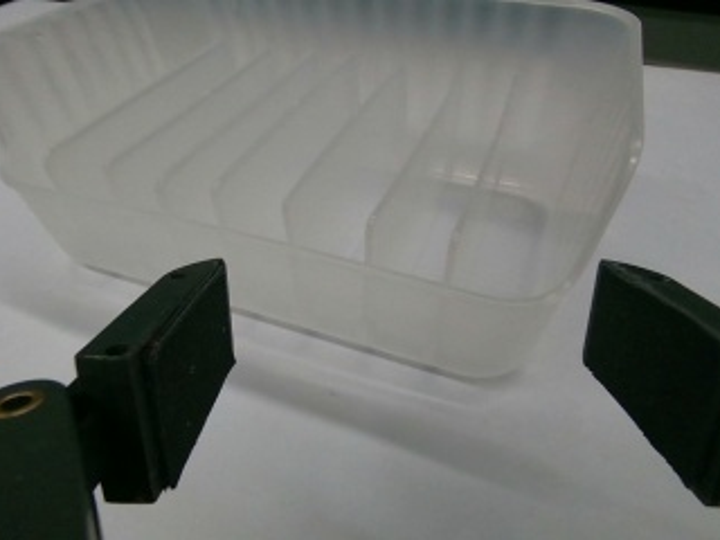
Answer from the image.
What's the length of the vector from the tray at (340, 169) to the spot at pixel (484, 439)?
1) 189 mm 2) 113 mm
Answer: 2
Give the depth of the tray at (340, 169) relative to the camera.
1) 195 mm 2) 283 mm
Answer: 1
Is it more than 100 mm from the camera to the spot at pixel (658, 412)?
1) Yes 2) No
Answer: 2
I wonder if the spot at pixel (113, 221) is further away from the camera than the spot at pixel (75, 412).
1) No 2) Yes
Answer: 2
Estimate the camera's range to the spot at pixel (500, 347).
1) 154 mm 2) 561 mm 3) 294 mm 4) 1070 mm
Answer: 1
